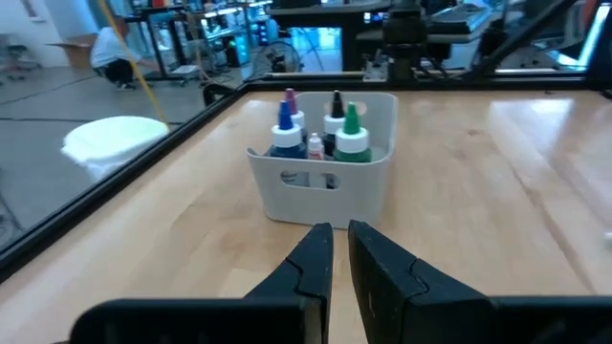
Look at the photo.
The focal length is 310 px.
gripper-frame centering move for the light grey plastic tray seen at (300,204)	1.8 cm to the left, then 7.4 cm down
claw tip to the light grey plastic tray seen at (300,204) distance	19.3 cm
